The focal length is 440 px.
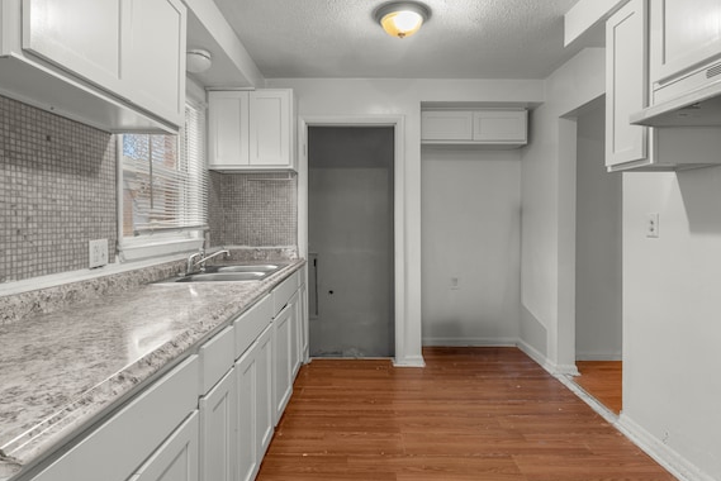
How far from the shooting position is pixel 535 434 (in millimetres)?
2515

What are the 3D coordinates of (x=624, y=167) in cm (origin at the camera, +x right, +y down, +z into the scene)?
(121, -34, 206)

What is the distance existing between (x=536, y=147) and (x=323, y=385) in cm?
268

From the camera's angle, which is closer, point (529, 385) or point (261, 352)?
point (261, 352)

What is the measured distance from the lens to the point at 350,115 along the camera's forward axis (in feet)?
11.9

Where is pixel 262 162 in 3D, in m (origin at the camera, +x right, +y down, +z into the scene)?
(-0.73, -0.59, 3.26)

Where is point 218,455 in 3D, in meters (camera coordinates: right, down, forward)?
(-0.46, 0.69, 1.42)

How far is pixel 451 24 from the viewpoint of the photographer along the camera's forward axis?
268cm

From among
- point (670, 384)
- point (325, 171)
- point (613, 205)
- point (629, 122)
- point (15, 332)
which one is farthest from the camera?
point (325, 171)

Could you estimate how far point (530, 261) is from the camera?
406 cm

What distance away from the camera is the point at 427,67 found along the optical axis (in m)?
3.41

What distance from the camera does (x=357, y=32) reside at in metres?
2.75

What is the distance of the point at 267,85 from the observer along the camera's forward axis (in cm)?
367

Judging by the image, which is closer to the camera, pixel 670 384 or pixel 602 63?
pixel 670 384

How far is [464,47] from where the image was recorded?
303cm

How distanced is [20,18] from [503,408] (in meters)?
2.99

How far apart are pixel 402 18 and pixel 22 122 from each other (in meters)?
1.91

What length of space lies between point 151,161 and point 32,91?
41.9 inches

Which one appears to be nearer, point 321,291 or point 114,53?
point 114,53

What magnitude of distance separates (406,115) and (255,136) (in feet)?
4.16

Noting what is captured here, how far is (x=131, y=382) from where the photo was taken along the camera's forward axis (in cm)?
82

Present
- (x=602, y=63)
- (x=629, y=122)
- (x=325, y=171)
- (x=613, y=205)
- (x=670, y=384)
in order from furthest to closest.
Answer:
(x=325, y=171), (x=613, y=205), (x=602, y=63), (x=670, y=384), (x=629, y=122)

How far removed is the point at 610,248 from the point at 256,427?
3.31 meters
